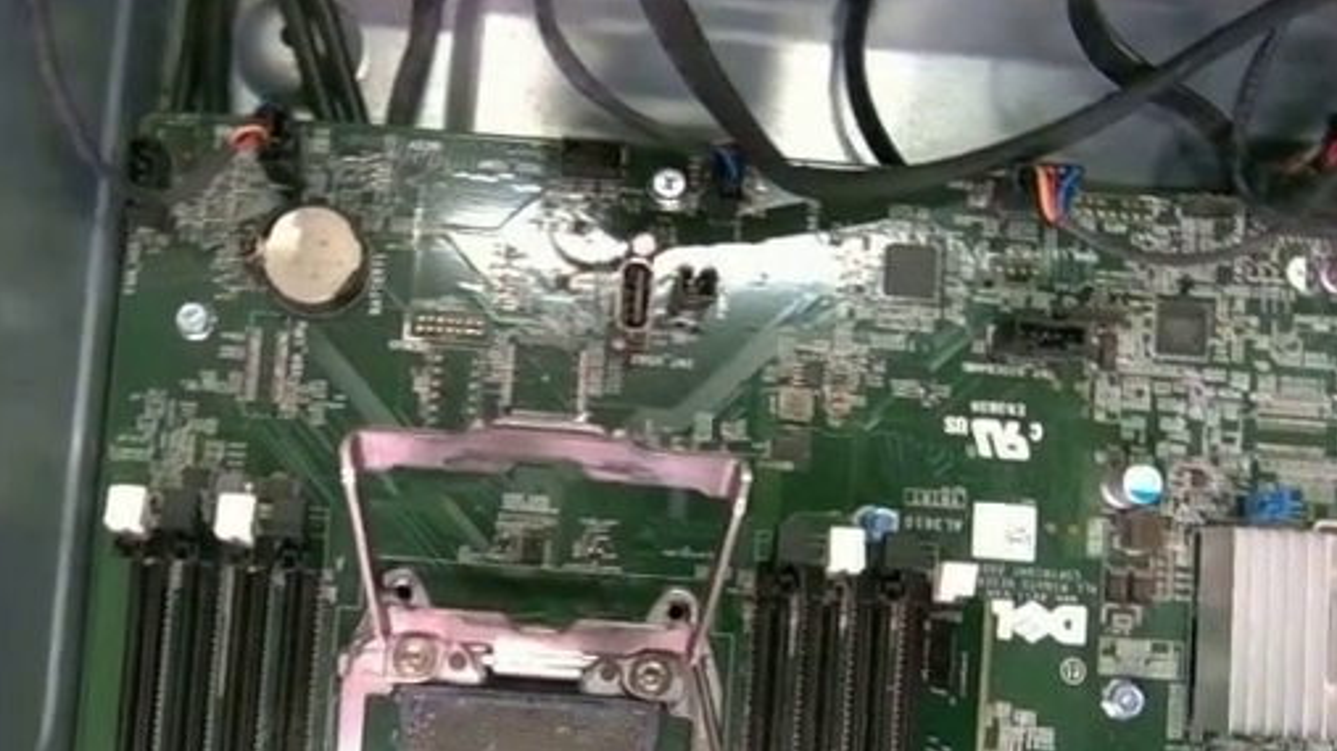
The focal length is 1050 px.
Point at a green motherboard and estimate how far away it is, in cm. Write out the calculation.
Location: (966, 391)
Endpoints: (90, 611), (1193, 611)
Size in pixels = 1193 − 90 = 1103 px
True size ≈ 22.5 cm
Depth = focal length × true size ÷ size in pixels = 1050 × 22.5 ÷ 1103 = 21.4 cm
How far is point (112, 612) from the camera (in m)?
0.207
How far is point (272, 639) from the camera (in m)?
0.209
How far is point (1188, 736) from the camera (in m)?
0.214
